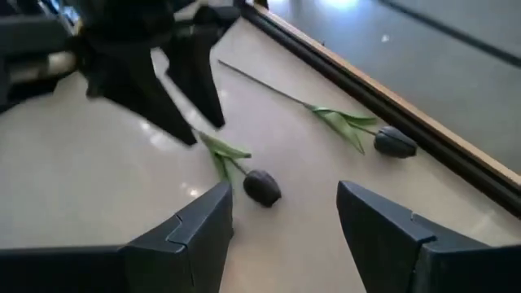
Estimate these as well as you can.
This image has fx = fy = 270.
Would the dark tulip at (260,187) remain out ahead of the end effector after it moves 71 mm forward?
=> Yes
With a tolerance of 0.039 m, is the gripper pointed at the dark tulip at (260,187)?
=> No
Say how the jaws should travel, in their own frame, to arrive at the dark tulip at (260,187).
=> Left by 16 mm, down by 92 mm, forward by 168 mm
